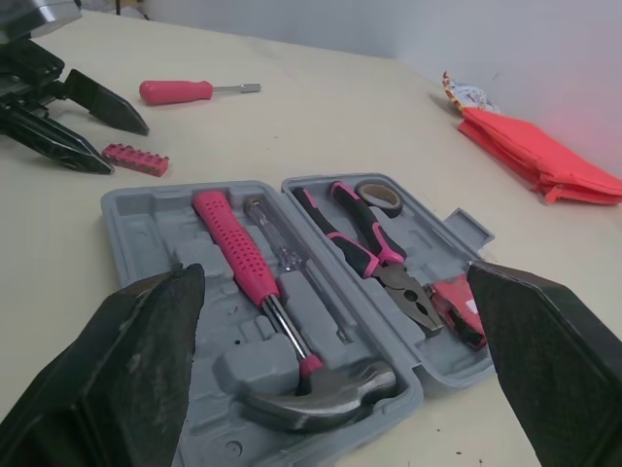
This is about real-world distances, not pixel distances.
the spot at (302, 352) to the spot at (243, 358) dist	3.0 cm.
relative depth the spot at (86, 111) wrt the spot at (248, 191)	6.2 cm.
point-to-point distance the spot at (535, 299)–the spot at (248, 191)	22.9 cm.
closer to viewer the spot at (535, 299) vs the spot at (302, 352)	The spot at (535, 299).
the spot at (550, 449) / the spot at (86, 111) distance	39.7 cm.
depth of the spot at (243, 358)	17.3 cm.
